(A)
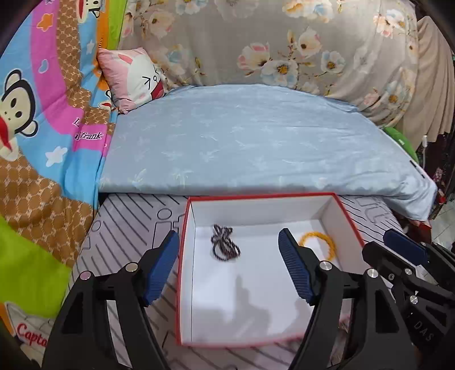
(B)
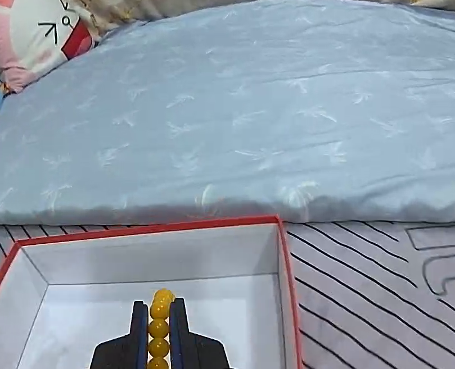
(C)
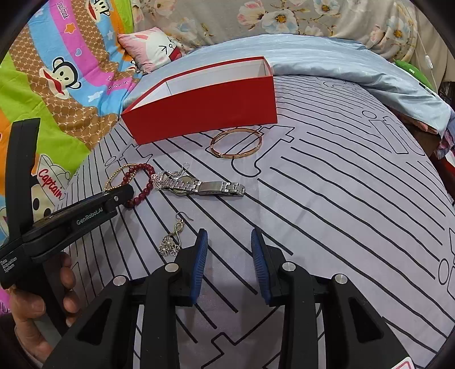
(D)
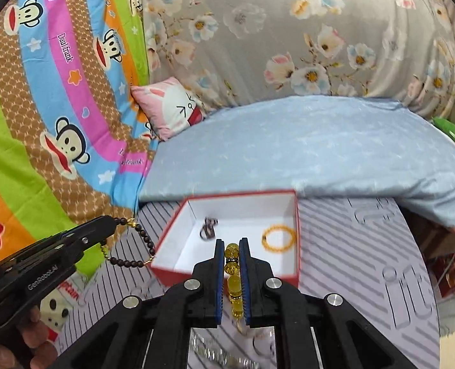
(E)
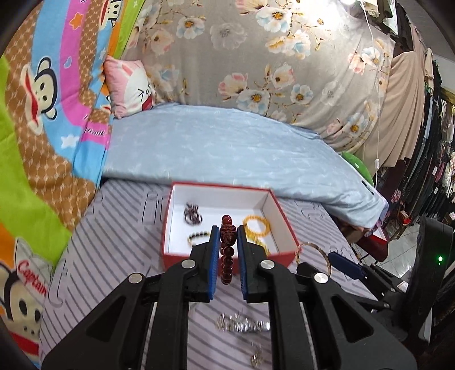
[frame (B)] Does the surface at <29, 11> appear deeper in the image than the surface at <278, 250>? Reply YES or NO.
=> YES
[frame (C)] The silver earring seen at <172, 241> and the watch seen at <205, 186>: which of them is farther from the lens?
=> watch
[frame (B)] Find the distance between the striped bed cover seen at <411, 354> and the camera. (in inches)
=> 8.2
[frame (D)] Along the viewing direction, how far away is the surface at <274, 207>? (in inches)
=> 14.9
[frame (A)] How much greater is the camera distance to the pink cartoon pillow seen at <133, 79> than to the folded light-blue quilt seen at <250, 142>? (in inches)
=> 6.7
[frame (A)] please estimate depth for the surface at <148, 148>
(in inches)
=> 14.9
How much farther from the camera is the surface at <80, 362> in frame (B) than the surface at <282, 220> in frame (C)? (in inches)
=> 3.8
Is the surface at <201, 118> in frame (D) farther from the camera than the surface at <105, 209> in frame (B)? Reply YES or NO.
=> YES
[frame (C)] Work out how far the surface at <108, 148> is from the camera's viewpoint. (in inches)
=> 11.9
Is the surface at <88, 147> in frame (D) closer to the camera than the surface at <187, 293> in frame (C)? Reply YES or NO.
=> NO
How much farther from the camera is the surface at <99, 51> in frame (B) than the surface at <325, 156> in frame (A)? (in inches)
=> 18.1
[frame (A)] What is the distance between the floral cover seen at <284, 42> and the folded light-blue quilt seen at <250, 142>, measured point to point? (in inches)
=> 29.1
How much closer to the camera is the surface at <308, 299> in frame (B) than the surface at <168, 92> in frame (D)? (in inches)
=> 27.2
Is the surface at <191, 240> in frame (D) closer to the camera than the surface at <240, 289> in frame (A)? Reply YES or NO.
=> NO
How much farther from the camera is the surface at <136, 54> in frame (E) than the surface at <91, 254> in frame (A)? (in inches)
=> 21.1
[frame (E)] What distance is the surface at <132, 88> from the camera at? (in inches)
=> 27.9
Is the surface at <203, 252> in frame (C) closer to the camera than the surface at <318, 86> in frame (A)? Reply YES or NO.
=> YES
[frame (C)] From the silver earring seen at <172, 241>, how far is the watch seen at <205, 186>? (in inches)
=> 2.3
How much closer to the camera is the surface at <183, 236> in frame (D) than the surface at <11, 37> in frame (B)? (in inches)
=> 12.0
